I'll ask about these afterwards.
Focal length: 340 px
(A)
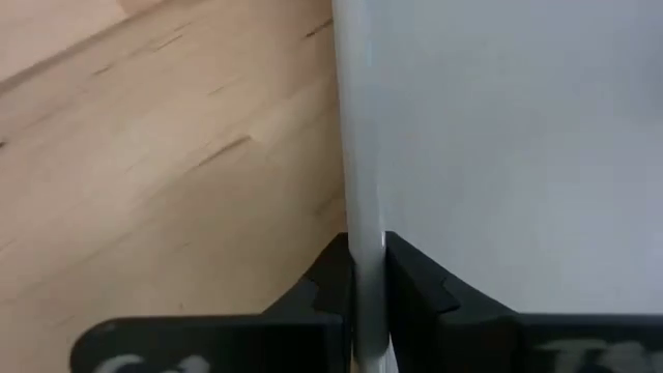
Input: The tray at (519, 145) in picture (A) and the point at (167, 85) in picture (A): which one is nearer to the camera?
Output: the point at (167, 85) in picture (A)
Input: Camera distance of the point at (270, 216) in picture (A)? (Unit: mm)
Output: 99 millimeters
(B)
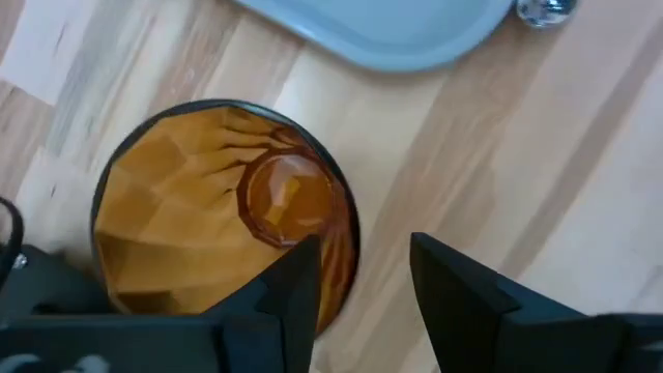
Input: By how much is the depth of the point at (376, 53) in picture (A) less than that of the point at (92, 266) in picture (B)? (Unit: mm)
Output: 128 millimeters
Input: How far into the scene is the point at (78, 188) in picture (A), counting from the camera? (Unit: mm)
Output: 83 millimeters
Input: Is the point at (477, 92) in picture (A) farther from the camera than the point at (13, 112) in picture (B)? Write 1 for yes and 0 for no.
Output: 0
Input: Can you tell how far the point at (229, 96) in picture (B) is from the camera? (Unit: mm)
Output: 219 millimeters
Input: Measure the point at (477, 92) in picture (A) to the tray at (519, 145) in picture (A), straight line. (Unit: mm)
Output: 24 millimeters
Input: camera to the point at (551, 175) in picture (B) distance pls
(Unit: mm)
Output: 214 millimeters
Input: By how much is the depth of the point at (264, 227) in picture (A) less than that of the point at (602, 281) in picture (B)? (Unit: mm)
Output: 121 millimeters
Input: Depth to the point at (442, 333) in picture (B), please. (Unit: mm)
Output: 82 millimeters
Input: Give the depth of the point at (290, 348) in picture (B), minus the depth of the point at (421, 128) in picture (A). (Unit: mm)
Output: -47 millimeters
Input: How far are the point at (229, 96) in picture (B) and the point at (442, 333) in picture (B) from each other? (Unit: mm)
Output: 193 millimeters
